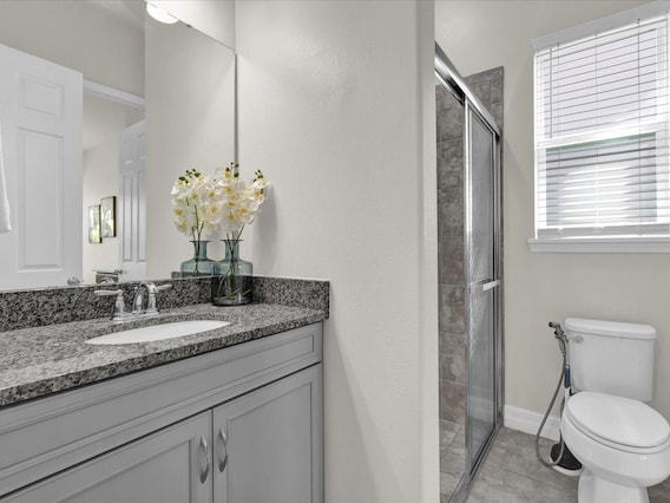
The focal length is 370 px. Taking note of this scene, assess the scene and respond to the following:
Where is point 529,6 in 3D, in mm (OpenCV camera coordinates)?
(1173, -1478, 2201)

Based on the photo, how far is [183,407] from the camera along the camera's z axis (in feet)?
3.06

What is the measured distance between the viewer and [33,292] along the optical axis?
1.15 metres

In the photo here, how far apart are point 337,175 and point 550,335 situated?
1.70 m

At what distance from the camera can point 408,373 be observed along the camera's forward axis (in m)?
1.20

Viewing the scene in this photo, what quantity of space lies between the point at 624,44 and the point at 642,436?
6.39ft

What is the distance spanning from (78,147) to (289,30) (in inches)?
35.7

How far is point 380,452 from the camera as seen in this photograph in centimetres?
126

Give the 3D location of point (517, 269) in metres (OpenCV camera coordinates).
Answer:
(1.14, 0.11, 2.28)

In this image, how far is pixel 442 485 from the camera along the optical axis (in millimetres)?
1658

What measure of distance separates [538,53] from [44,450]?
9.11ft

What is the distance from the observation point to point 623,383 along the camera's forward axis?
177 centimetres

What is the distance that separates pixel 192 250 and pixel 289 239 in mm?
441

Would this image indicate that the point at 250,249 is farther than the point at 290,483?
Yes

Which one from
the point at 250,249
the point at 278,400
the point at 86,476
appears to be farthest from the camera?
the point at 250,249

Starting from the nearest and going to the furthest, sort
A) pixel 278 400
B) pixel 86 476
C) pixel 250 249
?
pixel 86 476 → pixel 278 400 → pixel 250 249

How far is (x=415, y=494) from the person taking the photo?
3.89 feet

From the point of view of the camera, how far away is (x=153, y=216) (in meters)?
1.54

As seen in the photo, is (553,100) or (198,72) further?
(553,100)

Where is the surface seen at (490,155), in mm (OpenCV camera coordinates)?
(908, -562, 2139)

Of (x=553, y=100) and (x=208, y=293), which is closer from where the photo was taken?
(x=208, y=293)

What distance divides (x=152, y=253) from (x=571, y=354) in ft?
6.92

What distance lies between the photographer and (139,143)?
1494 mm
